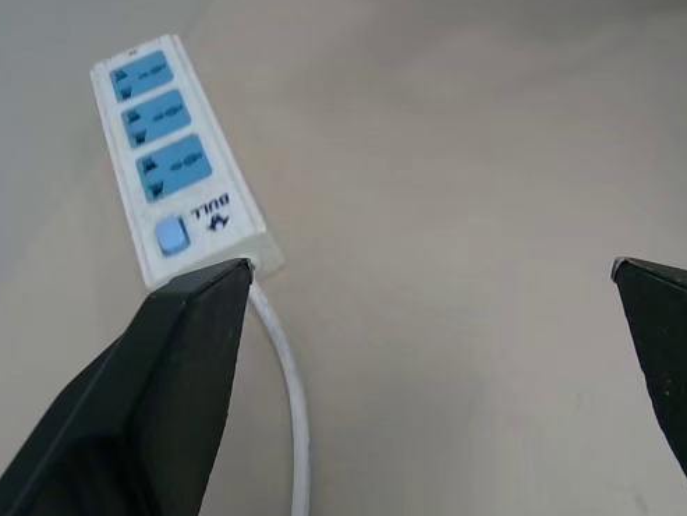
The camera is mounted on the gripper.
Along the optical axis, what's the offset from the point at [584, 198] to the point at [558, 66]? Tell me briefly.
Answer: The gap is 4.5 centimeters.
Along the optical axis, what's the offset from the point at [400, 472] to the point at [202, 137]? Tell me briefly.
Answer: The gap is 6.6 centimeters.
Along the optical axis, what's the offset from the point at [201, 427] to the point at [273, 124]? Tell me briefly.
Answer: The gap is 24.6 centimeters.
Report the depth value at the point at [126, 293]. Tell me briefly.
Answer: Around 28.7 centimeters.
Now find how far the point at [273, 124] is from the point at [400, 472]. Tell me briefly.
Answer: It's about 20.6 centimeters.
